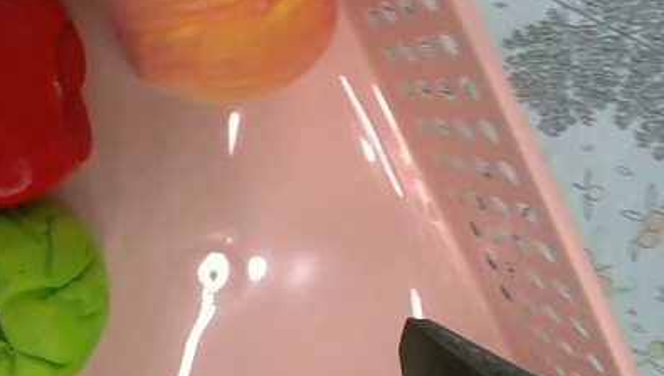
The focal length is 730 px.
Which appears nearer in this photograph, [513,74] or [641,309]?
[513,74]

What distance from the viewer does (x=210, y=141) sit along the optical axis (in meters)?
0.282

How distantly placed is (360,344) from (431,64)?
4.86 inches

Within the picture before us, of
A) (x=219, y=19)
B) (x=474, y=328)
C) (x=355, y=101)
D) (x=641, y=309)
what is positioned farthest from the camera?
(x=641, y=309)

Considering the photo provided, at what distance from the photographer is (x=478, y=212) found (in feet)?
0.904

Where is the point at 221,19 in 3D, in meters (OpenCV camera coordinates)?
(-0.032, -0.048, 0.208)

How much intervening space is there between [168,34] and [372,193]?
121mm

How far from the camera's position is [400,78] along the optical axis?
0.275 meters

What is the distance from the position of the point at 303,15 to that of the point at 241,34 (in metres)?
0.020

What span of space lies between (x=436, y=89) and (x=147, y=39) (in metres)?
0.099

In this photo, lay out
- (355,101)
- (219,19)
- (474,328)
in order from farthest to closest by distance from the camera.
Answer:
(474,328), (355,101), (219,19)

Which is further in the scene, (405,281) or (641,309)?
(641,309)

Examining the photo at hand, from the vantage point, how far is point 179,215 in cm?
28.2

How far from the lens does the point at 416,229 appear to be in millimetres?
307

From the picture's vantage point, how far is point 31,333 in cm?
21.3

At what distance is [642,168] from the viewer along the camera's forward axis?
332 millimetres

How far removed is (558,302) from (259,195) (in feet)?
0.375

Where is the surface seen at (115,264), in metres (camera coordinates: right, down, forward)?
(-0.086, 0.030, 0.278)

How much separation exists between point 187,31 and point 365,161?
4.37 inches

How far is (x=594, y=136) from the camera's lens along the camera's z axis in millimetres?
325

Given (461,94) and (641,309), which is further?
(641,309)

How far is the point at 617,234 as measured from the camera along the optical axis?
0.334 m

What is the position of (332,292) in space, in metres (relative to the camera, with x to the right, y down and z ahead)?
(-0.001, 0.044, 0.302)
